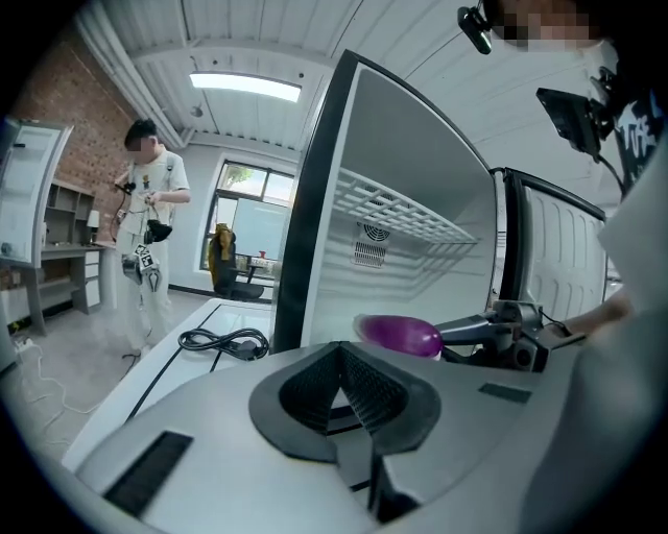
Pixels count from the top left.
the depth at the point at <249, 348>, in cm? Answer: The point at <249, 348> sits about 22.7 centimetres away.
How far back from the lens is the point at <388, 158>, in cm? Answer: Close to 28.0 centimetres.
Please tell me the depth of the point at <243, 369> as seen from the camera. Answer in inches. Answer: Depth: 2.7 inches.
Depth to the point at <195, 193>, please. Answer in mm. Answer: It's 2082 millimetres away.
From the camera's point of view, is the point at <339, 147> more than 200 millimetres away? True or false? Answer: False
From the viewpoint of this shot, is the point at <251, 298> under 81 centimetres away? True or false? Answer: False
